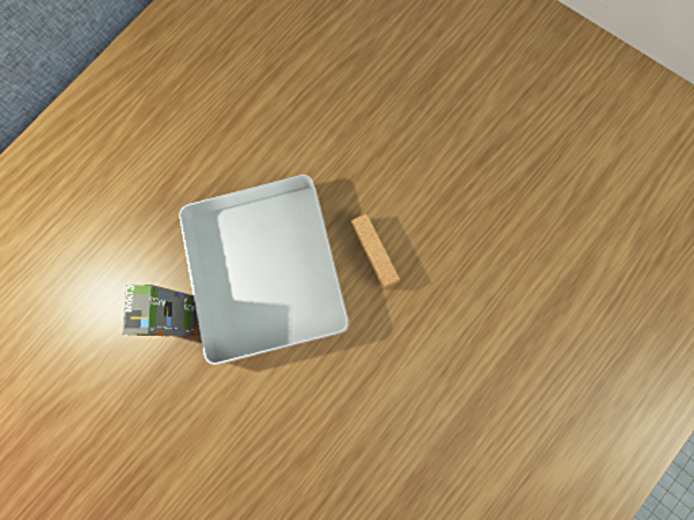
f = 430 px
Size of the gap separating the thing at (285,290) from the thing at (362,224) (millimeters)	40 mm
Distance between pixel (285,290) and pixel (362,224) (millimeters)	150 mm
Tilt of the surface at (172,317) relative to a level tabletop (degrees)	90 degrees
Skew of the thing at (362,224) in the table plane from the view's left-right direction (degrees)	65 degrees
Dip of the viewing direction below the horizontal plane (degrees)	79 degrees
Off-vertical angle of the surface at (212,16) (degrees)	90 degrees
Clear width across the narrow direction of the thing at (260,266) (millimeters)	195 mm
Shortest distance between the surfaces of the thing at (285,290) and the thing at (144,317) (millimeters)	13 mm
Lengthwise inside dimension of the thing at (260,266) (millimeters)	228 mm
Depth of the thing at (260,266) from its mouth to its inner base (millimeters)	45 mm
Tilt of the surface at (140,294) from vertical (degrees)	90 degrees
